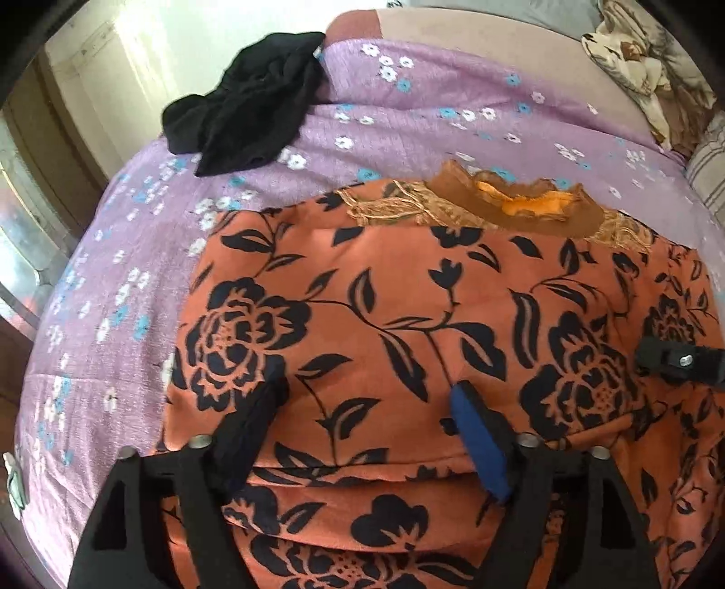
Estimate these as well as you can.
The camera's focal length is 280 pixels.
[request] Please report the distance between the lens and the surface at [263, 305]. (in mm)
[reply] 139mm
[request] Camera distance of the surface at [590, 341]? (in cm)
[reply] 10.5cm
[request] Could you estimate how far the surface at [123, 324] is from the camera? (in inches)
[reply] 7.0in
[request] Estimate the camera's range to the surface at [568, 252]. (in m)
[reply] 0.139m
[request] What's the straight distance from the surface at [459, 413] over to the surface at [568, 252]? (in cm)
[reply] 13.0cm
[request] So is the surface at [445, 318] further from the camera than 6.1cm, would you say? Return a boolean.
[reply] true
